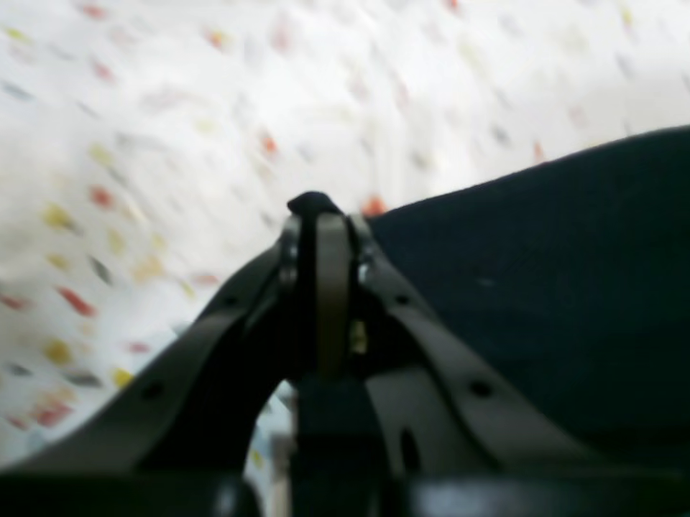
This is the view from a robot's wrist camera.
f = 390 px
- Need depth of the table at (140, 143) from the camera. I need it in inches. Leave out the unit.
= 7.8
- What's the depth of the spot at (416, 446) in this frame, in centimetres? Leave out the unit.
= 7.4
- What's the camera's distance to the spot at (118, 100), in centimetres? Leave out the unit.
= 19.8
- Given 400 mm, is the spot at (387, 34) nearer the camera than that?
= Yes.
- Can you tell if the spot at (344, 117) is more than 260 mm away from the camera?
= No.
